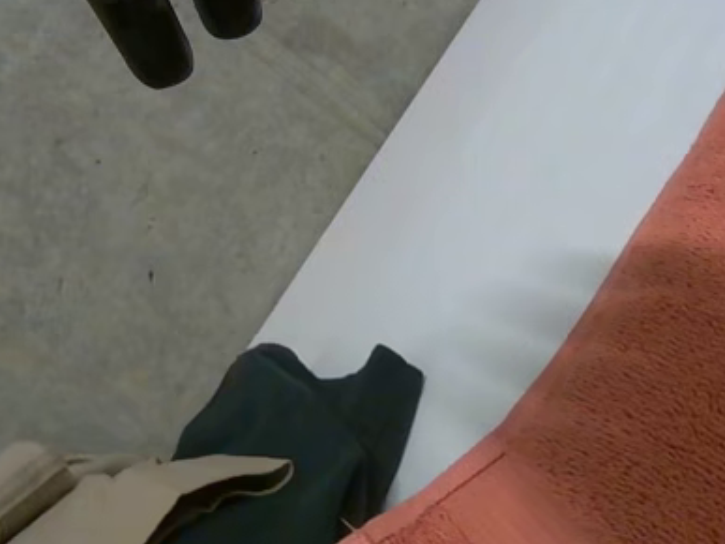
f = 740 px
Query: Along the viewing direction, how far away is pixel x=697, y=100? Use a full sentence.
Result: Pixel x=697, y=100 appears at a camera distance of 29.0 centimeters.
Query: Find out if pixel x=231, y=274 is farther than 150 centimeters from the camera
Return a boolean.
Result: false
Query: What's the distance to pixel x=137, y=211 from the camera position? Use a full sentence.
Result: The image puts pixel x=137, y=211 at a depth of 60.8 centimeters.
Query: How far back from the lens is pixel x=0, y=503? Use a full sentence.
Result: From where the picture was taken, pixel x=0, y=503 is about 32.4 centimeters away.
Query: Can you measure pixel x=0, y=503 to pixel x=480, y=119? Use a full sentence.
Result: Pixel x=0, y=503 and pixel x=480, y=119 are 34.1 centimeters apart.
